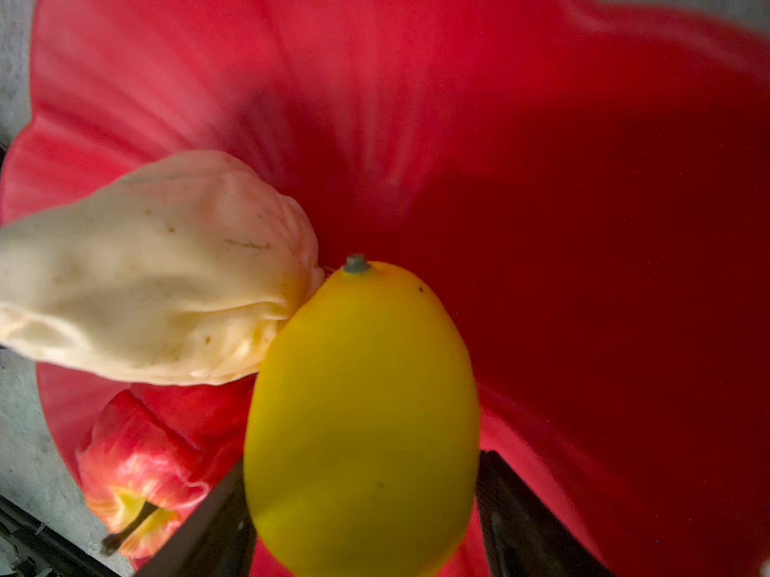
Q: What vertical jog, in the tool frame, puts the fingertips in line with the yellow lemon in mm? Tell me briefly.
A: 33 millimetres up.
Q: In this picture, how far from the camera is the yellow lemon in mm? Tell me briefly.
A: Maybe 65 millimetres.
